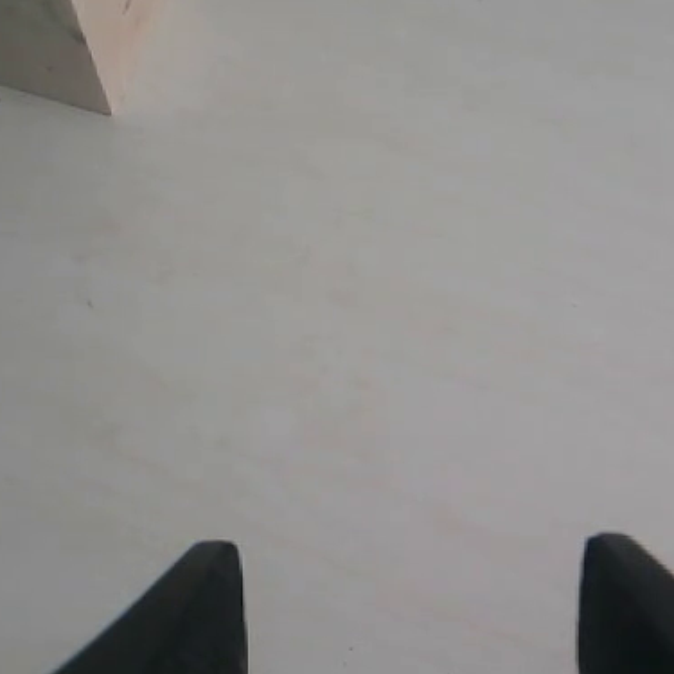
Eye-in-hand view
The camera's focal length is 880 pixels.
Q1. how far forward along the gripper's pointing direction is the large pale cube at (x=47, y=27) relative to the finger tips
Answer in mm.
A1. Around 253 millimetres forward.

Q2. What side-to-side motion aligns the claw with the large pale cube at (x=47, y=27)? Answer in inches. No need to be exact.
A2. Around 5 inches to the left.

